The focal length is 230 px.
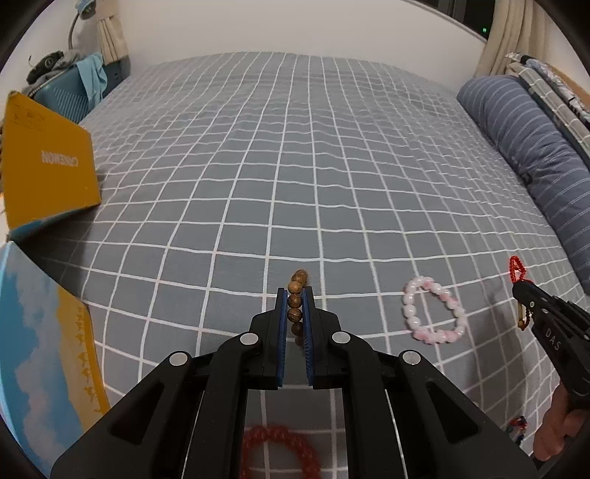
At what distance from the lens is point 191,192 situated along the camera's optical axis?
252mm

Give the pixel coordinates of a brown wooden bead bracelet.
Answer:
[296, 299]

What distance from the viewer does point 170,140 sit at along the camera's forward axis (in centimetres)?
34.2

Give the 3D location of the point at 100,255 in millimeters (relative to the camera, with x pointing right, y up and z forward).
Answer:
(-214, -14, 183)

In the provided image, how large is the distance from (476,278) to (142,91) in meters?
0.990

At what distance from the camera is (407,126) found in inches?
17.54

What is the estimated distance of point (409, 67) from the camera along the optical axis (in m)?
0.666

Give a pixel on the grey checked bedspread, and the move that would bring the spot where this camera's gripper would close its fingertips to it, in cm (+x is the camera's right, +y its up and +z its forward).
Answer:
[295, 166], offset (0.3, 13.8, 16.6)

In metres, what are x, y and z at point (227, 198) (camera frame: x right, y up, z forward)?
(-0.075, 0.050, 0.248)

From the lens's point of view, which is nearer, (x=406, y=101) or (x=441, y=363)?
(x=441, y=363)

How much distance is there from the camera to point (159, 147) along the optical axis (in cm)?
32.6

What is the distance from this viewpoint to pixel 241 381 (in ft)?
0.191

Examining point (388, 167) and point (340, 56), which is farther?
point (340, 56)

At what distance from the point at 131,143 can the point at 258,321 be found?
472 millimetres

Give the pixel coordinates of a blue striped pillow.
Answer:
[534,147]

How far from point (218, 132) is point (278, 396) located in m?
0.397

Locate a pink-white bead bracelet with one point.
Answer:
[434,311]

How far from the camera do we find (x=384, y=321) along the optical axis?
0.170 metres

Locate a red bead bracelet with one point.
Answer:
(280,448)

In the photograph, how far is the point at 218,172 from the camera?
0.280 m

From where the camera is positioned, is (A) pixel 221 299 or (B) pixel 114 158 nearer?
(A) pixel 221 299

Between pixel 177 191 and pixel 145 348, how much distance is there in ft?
0.625
